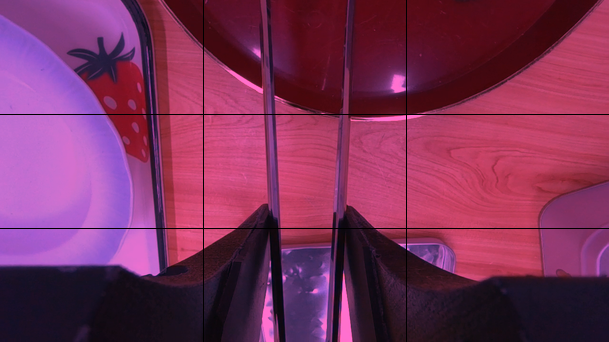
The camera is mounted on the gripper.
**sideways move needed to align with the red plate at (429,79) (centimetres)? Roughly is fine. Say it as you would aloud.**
right by eight centimetres

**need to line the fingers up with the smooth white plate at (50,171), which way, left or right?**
left

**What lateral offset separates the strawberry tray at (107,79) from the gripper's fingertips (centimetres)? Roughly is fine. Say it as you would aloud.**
left by fourteen centimetres

